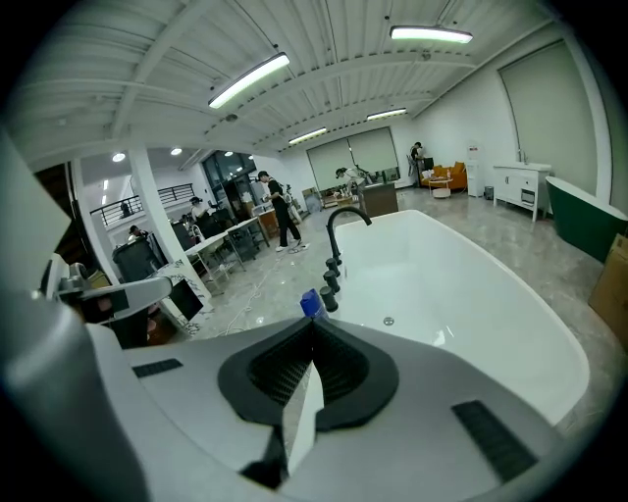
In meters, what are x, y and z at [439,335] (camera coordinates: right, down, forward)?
(0.658, 0.468, 0.598)

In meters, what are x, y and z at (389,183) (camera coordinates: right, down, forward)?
(0.992, -0.904, 1.834)

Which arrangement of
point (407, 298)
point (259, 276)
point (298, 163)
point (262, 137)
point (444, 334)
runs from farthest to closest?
1. point (298, 163)
2. point (262, 137)
3. point (259, 276)
4. point (407, 298)
5. point (444, 334)

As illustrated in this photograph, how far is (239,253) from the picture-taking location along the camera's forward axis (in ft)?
9.906

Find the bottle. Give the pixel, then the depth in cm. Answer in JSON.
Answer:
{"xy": [312, 302], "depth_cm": 31.9}

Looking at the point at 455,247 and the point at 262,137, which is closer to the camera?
the point at 455,247

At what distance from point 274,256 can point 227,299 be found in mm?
1180

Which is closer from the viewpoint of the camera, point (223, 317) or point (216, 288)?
point (223, 317)

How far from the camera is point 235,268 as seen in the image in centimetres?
280.2

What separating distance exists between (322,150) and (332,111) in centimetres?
159.4

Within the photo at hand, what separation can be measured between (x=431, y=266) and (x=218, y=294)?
262.1 cm

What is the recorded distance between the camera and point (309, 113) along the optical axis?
3.041m

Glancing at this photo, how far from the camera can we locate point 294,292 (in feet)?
5.130

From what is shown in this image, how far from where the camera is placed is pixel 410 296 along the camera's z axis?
907 mm

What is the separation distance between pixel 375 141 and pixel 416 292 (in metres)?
5.549

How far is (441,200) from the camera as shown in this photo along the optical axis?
2.852 metres

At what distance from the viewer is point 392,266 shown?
1.249 metres

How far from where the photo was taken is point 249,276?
2.265 m
